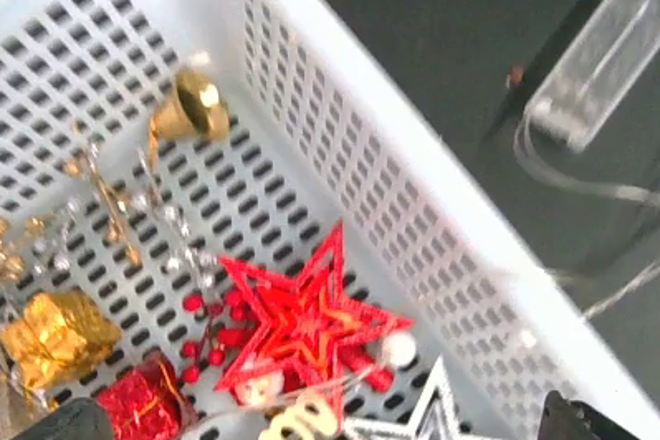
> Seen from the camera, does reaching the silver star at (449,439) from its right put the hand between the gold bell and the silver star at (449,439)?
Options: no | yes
no
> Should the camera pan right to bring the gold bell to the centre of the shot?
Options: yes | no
no
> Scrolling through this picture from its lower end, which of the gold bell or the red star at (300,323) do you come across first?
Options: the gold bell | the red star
the red star
